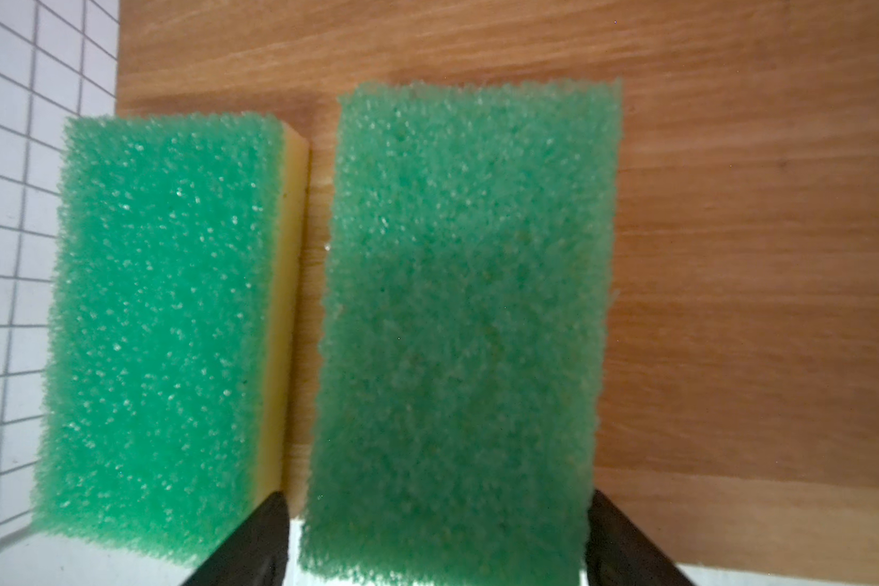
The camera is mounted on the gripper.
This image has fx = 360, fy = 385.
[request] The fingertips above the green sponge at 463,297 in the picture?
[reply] no
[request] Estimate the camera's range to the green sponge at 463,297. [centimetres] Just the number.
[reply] 8.3
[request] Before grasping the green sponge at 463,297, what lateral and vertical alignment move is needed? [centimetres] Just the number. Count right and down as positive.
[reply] [0.7, -5.2]
